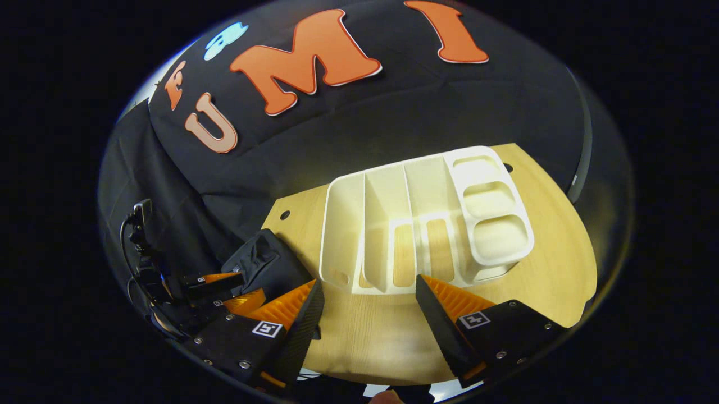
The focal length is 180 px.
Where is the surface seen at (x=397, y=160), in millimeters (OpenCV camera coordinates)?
(122, -172, 564)

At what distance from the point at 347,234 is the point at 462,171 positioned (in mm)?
269

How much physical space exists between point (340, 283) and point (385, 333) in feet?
0.521

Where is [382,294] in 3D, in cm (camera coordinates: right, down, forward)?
(4.9, 22.0, 35.0)

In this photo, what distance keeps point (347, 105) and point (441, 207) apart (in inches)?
14.83

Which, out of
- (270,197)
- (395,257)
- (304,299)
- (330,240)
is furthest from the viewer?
(270,197)

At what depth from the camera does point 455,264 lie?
317 mm

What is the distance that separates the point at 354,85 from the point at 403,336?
2.100 feet

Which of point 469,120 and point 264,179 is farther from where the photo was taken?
point 264,179

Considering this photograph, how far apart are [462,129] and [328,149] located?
0.420m

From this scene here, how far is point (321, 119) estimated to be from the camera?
442 mm

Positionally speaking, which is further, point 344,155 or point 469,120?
point 344,155

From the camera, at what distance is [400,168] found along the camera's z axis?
0.324 m

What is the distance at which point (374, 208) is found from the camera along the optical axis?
1.269 ft

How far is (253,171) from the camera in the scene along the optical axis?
25.34 inches

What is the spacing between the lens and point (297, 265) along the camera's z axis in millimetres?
443

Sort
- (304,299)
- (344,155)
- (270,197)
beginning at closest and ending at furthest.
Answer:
(304,299)
(344,155)
(270,197)

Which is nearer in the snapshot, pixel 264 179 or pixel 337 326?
pixel 337 326

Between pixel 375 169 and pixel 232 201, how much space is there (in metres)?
0.885

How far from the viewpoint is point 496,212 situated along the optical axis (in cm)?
20.0

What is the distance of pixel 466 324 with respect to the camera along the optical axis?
0.062 meters

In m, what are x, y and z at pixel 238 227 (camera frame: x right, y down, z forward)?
(-0.746, 0.146, 0.916)

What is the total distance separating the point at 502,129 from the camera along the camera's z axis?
0.381m
